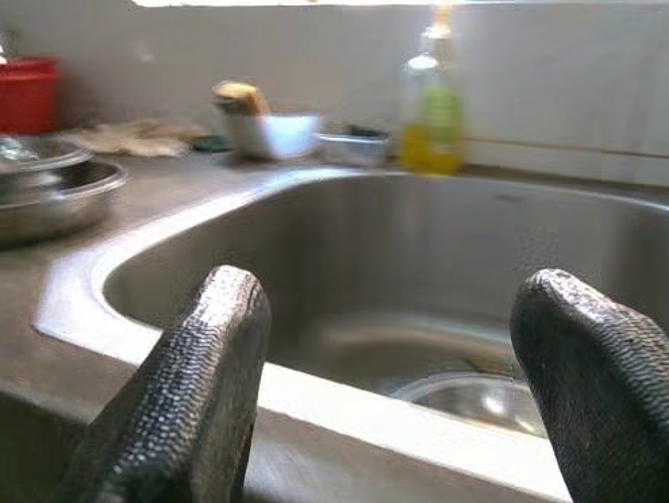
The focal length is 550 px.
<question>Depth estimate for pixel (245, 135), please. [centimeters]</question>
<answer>66.5 cm.</answer>
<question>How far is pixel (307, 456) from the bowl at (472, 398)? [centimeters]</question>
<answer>27.1 cm.</answer>
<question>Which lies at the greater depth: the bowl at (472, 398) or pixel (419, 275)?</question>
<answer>Pixel (419, 275).</answer>
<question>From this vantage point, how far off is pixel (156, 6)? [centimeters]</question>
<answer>82.2 cm.</answer>
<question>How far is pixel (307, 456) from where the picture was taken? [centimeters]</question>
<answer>19.0 cm.</answer>
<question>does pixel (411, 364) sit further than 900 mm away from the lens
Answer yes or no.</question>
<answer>No.</answer>
